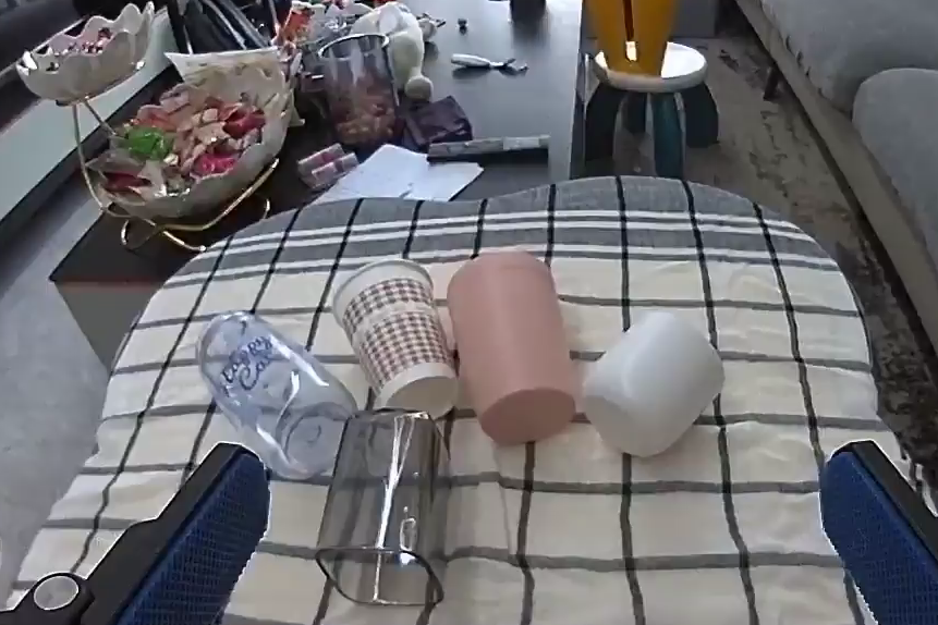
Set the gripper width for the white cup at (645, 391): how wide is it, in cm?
roughly 8.2cm
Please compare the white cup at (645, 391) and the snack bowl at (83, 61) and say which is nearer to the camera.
the white cup
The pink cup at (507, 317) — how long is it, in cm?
roughly 12.1cm
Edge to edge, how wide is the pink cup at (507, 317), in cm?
roughly 6.6cm
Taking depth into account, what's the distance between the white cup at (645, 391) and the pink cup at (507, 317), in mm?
roughly 97mm
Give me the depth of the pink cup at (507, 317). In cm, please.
roughly 40.3cm
